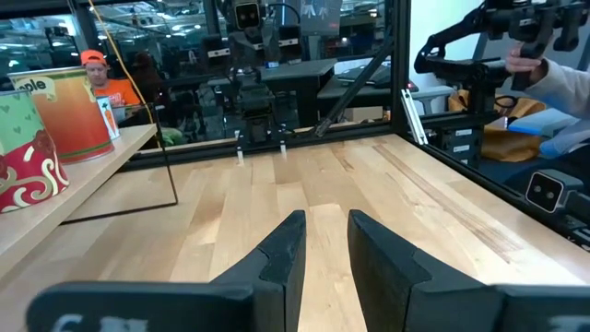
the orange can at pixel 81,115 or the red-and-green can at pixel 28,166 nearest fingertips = The red-and-green can
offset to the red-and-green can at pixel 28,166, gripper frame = 21.9 cm to the left, 2.0 cm down, 11.7 cm forward
